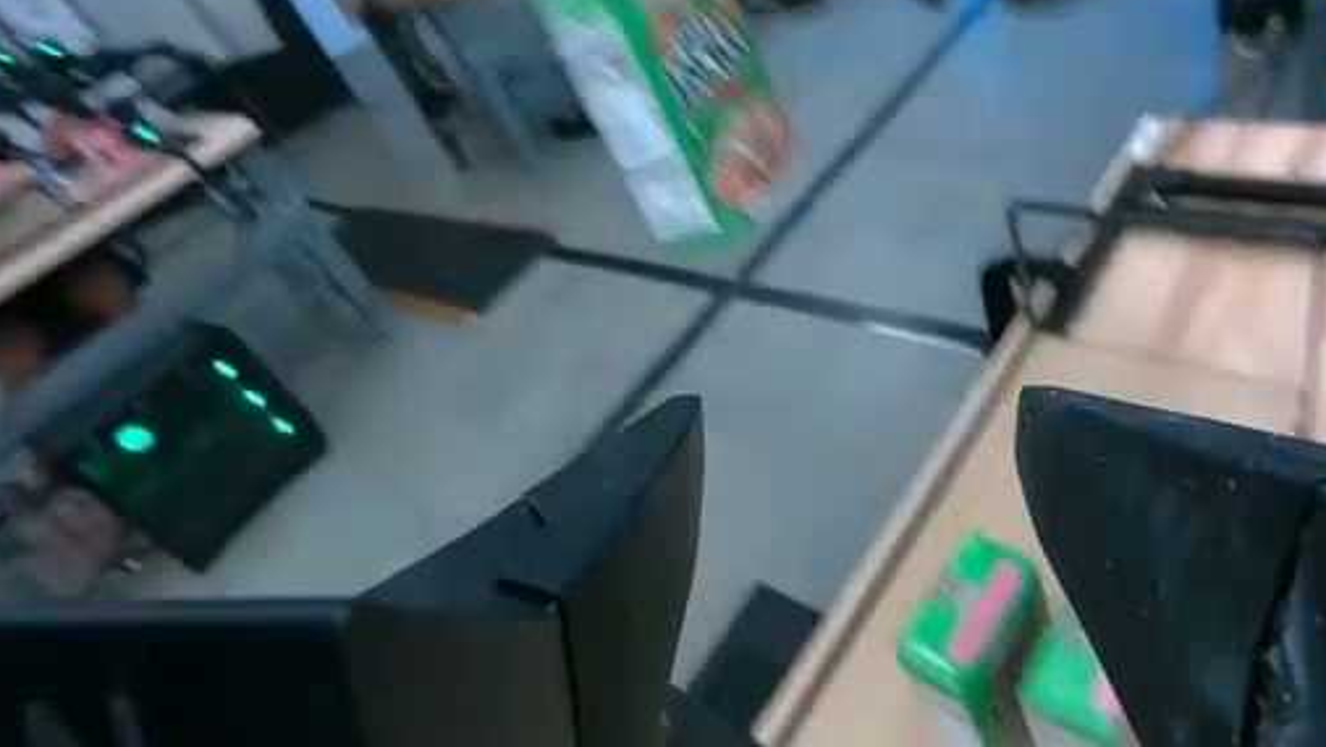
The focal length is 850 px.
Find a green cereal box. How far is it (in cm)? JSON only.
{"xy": [965, 640], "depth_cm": 39.6}
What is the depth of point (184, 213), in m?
2.528
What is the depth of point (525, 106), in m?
3.637
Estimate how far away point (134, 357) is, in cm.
225.4
